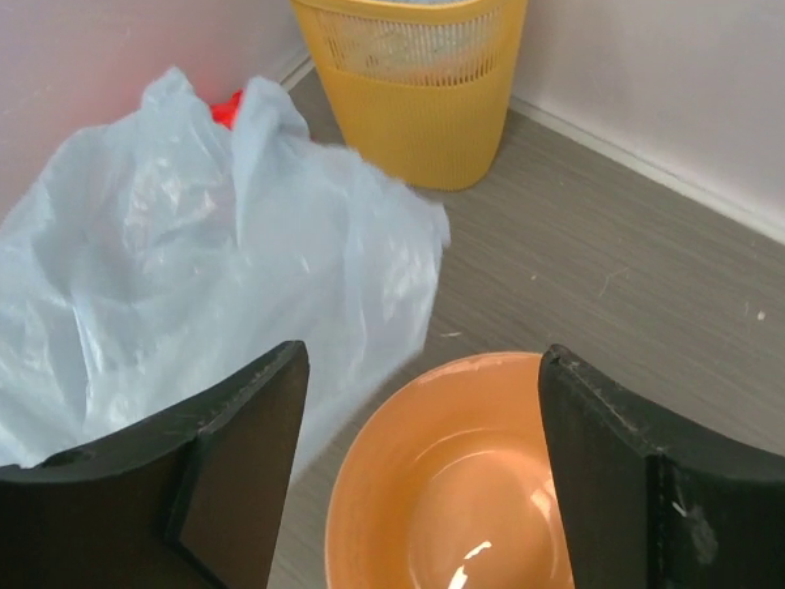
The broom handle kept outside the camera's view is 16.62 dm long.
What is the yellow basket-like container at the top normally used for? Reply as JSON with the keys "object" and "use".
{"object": "yellow basket", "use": "holding rubbish or other items"}
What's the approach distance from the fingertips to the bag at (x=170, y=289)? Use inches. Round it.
2
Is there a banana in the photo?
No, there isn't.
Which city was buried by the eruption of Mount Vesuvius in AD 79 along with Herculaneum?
Pompeii was buried along with Herculaneum.
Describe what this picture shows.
Two dark gripper fingers are over an orange dish on a grey floor, with a pale plastic bag on the left and a yellow basket near the wall behind.
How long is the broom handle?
16.62 dm
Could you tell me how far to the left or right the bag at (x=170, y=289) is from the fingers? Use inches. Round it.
4 left
